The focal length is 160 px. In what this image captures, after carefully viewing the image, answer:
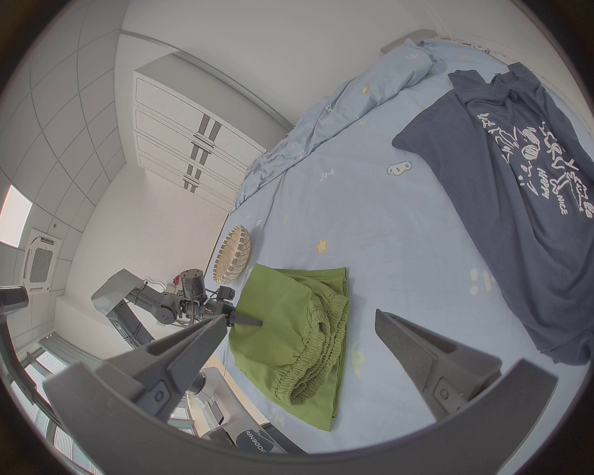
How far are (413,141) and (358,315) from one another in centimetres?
33.7

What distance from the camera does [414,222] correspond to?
219 millimetres

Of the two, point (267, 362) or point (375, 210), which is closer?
point (267, 362)

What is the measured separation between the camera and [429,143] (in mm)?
212

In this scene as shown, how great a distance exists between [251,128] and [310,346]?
5.321 ft

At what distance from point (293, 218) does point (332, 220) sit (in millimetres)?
172

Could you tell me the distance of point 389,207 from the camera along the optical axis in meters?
0.266

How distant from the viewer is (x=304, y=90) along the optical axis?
1.161 m

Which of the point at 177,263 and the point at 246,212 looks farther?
the point at 177,263

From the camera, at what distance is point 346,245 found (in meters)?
0.308

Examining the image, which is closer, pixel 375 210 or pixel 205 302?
pixel 375 210

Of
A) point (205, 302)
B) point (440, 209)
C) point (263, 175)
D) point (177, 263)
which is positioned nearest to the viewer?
point (440, 209)

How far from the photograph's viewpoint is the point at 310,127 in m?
0.638

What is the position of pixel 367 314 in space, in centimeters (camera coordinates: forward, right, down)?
(21.8, 10.8, 11.7)

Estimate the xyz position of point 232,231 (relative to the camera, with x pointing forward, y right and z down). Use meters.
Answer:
(0.743, -0.309, -0.034)

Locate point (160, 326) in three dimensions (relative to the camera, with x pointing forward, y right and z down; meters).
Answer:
(2.322, -2.694, 1.756)

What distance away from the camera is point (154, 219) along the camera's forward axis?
237.5 cm

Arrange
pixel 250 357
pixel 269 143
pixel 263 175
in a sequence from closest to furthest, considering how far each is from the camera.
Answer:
pixel 250 357
pixel 263 175
pixel 269 143

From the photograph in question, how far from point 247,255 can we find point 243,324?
0.324 m

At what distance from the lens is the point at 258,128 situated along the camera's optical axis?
1.305 meters

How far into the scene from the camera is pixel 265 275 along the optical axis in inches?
14.13

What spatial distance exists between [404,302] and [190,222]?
3.120 metres

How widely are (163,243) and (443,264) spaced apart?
3753 mm
